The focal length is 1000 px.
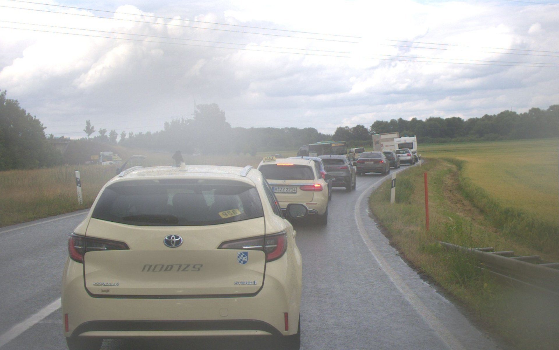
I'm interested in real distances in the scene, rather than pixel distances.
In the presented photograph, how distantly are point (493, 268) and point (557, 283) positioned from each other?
117 inches

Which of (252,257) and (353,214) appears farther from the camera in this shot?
(353,214)

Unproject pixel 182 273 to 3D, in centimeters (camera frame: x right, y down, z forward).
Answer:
(-63, 67, 660)

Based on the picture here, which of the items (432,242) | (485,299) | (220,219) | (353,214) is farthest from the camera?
(353,214)

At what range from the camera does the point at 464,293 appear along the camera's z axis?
10762 mm

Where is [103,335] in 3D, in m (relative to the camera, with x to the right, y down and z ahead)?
(-1.17, 1.09, 6.71)

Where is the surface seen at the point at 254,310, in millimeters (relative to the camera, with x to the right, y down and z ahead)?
(-148, 899, 6498)

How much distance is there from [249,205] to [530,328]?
3.05 metres

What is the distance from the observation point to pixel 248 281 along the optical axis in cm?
654

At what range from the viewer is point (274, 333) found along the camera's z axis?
21.5 feet

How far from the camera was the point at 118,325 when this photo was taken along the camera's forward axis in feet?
21.3

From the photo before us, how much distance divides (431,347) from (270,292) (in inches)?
81.0

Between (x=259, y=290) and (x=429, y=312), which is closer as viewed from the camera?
(x=259, y=290)

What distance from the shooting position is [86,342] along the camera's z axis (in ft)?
21.7

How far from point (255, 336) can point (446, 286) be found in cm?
535

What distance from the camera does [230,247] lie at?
21.6 ft

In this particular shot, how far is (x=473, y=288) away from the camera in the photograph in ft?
36.5

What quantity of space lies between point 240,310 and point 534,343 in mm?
2581

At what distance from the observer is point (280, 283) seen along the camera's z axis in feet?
21.7

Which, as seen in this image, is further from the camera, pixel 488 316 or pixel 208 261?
pixel 488 316

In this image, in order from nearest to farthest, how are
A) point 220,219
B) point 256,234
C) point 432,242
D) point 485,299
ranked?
1. point 256,234
2. point 220,219
3. point 485,299
4. point 432,242

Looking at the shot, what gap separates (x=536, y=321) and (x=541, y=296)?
32.6 inches

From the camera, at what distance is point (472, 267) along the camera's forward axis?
11333mm
